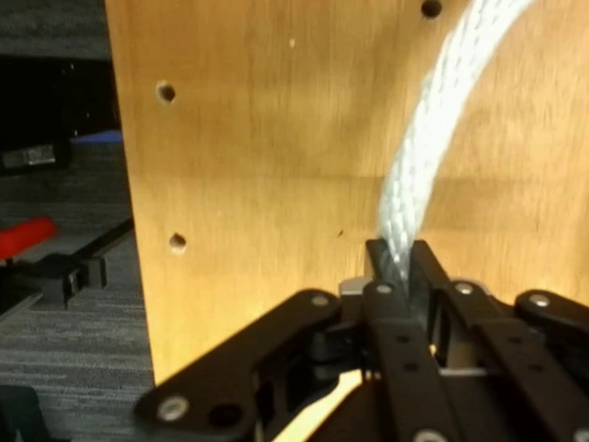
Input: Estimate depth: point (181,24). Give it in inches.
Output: 8.8 inches
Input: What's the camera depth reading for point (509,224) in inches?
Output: 9.3 inches
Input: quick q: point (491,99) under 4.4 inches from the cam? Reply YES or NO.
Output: NO
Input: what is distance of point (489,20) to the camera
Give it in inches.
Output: 5.3 inches
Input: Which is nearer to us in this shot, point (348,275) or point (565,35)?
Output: Point (565,35)
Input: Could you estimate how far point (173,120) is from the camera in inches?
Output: 9.4 inches
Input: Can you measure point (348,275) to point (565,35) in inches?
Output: 6.3 inches
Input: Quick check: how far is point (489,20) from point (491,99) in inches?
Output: 3.6 inches
